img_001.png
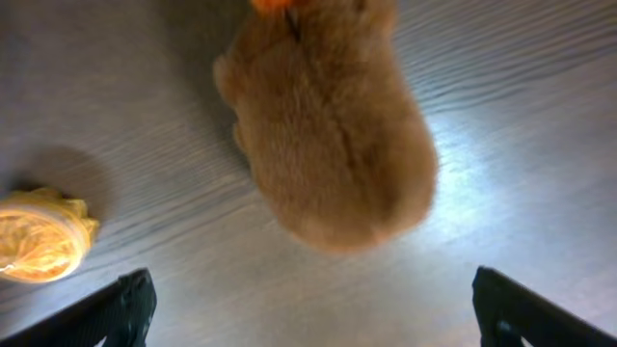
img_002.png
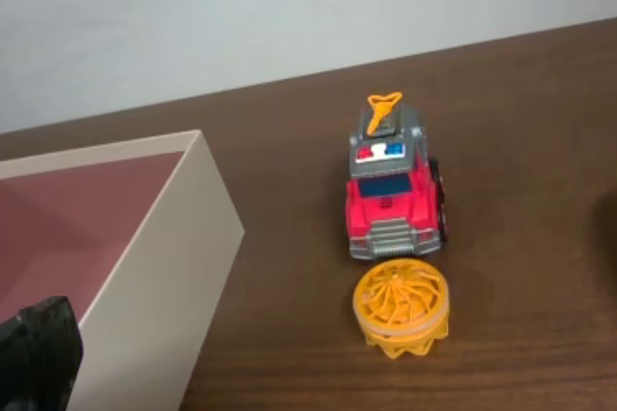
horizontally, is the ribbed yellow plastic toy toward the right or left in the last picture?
right

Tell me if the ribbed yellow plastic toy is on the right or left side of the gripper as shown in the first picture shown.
left

